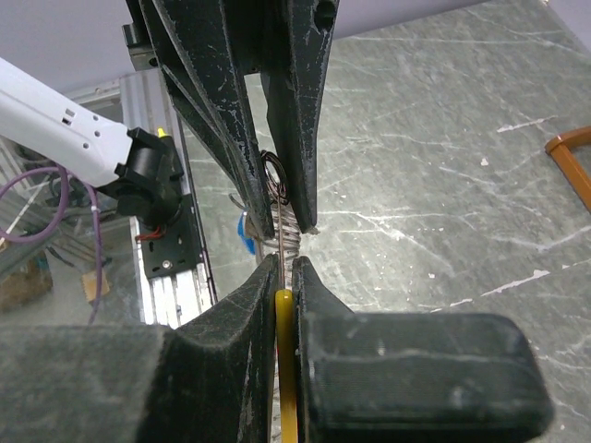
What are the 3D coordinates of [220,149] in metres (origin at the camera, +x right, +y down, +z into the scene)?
(-0.035, -0.030, 0.156)

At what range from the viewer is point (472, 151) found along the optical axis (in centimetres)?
55.8

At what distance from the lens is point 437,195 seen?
1.741 ft

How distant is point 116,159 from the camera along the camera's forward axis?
38.1 centimetres

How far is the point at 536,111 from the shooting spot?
584 mm

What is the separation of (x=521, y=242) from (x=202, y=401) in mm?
545

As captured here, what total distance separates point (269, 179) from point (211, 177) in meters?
0.440

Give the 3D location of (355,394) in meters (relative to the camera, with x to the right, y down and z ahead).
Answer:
(0.005, 0.016, 0.033)

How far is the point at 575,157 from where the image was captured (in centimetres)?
54.3

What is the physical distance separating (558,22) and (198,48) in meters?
0.812

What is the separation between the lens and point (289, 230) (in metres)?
0.152

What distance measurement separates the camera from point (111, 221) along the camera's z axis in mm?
550

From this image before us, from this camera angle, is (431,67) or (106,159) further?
(431,67)

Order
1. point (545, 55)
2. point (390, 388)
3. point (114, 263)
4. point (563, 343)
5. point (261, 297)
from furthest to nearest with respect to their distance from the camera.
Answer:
point (545, 55)
point (114, 263)
point (563, 343)
point (261, 297)
point (390, 388)

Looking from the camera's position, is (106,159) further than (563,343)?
No

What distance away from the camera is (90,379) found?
0.101 feet

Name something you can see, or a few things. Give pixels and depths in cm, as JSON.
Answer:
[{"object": "yellow tag", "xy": [284, 344], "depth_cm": 10.8}]

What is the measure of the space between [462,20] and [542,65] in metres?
0.166
